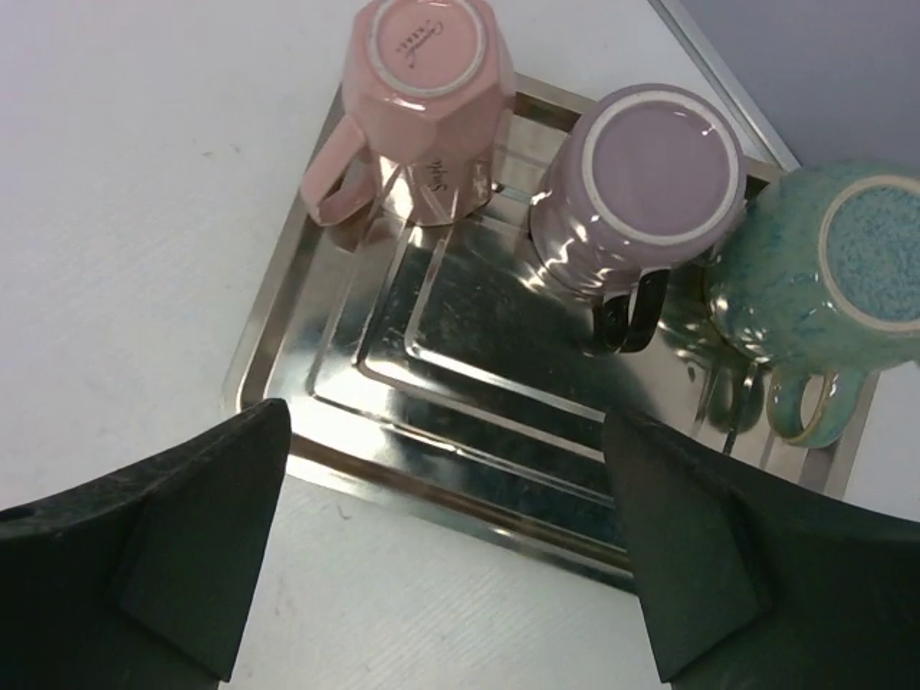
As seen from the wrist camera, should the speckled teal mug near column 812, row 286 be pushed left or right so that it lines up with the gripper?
left
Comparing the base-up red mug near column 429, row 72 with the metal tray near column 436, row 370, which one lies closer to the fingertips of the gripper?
base-up red mug
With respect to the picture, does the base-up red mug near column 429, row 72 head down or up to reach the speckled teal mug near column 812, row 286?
down
